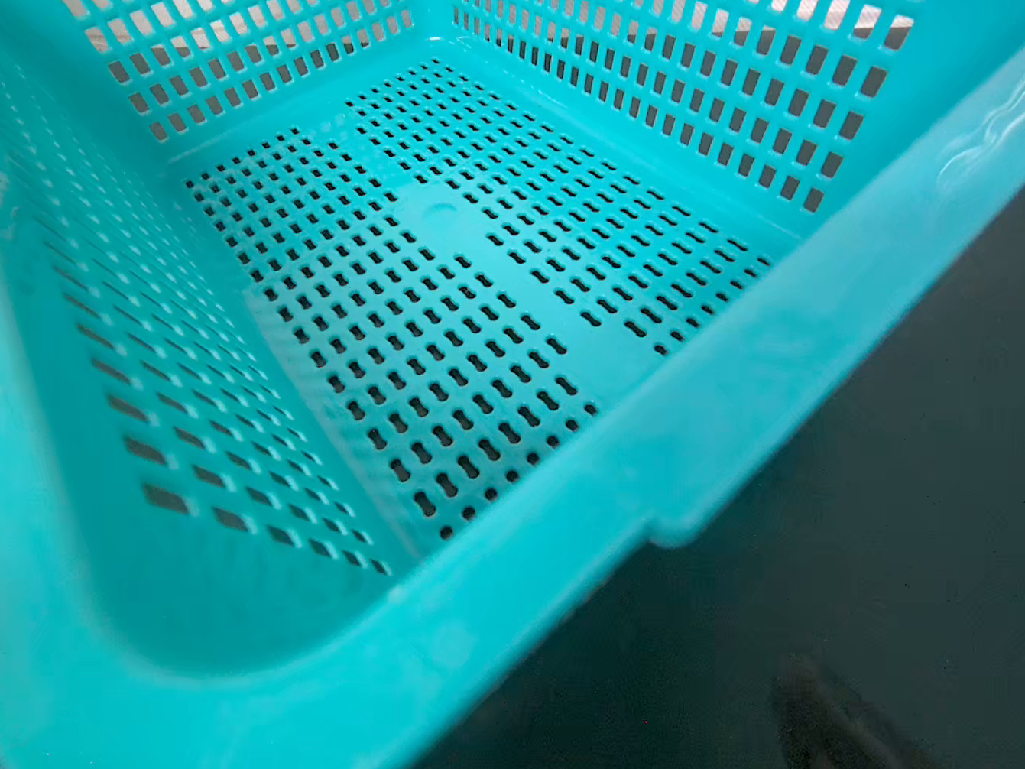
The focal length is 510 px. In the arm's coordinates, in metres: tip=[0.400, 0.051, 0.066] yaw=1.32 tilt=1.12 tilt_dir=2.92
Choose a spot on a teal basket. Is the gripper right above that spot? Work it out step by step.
Teal basket: at (405, 256)
Going straight down, the gripper lands at: (515, 683)
Error right in the picture ≈ -0.053 m
Error up in the picture ≈ 0.170 m
Picture right, in the arm's axes = (cos(yaw), sin(yaw)) = (cos(1.32), sin(1.32)) = (0.248, 0.969)
Picture up, in the arm's axes = (-sin(yaw), cos(yaw)) = (-0.969, 0.248)
Move = error right × picture right + error up × picture up = -0.053 × (0.248, 0.969) + 0.170 × (-0.969, 0.248) = (-0.178, -0.009) m
Goal = tip + move = (0.400, 0.051) + (-0.178, -0.009) = (0.222, 0.042) m
Length of the move = √((-0.178)² + (-0.009)²) = 0.178 m
Lined up (within 0.02 m)? 0.178 ≥ 0.02, so no
